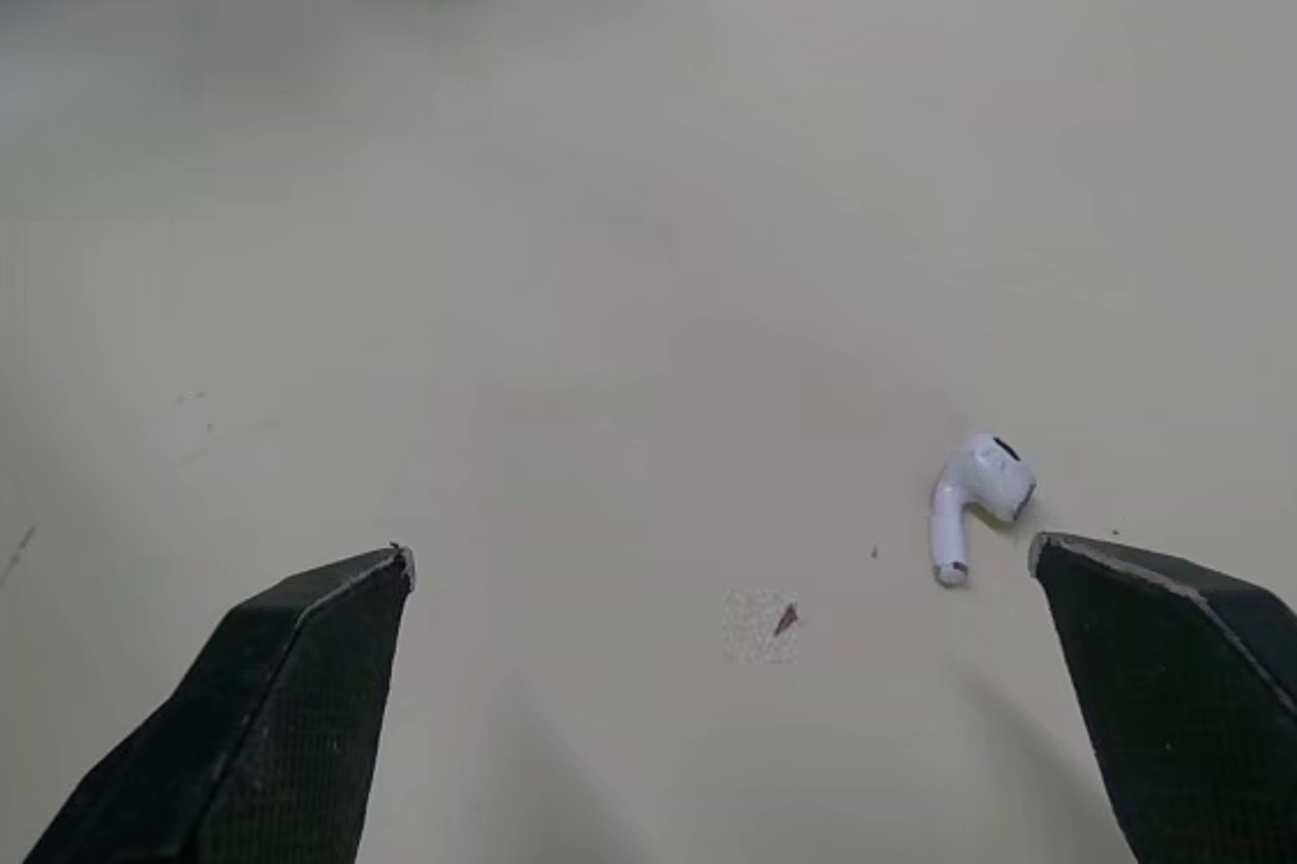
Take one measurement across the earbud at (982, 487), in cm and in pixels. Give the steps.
Real size ≈ 2.5 cm
Edges: (932, 549), (1012, 451)
Apparent size = √((1012 - 932)² + (549 - 451)²) = 127 px
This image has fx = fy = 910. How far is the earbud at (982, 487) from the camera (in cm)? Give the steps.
Depth = focal length · real size / apparent size = 910 · 2.5 / 127 = 17.9 cm
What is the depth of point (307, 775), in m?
0.072
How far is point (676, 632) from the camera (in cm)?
16.7
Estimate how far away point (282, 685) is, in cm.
6.8
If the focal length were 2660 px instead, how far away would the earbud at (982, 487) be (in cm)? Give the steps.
Depth = focal length · real size / apparent size = 2660 · 2.5 / 127 = 52.4 cm
